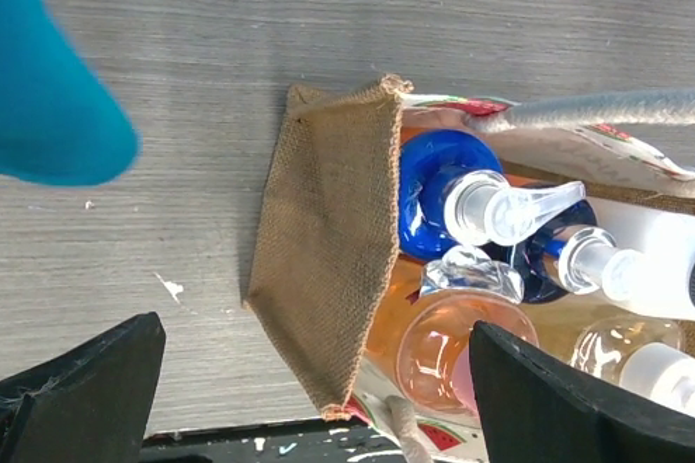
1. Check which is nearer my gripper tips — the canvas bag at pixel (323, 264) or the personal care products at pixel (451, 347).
the personal care products
